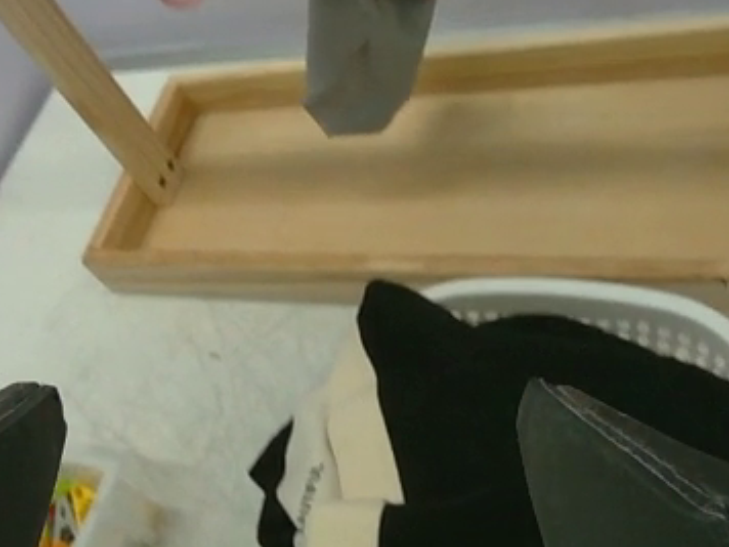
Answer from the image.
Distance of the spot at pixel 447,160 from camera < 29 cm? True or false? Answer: false
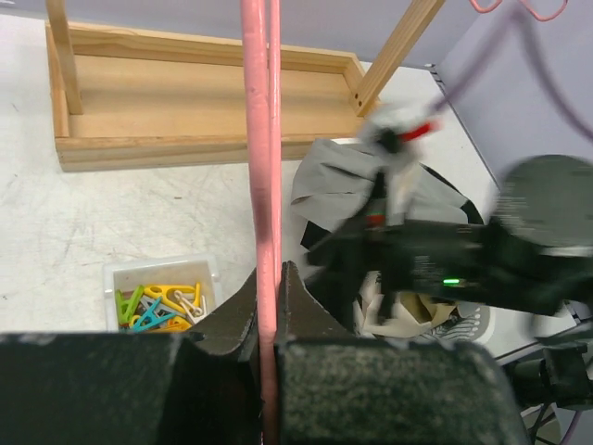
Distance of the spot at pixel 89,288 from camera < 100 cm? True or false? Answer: true
